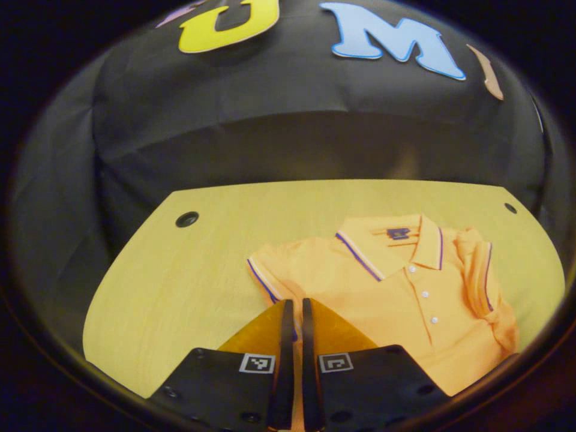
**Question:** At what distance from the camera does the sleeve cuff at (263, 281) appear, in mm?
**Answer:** 190 millimeters

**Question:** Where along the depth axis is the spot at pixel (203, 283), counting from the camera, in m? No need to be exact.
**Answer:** 0.23 meters

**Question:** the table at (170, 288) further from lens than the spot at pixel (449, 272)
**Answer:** Yep

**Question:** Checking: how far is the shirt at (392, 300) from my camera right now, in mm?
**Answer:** 174 millimeters

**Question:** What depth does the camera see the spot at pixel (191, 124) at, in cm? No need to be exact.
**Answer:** 42 centimeters

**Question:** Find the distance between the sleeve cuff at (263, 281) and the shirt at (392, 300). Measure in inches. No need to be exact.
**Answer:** 6 inches

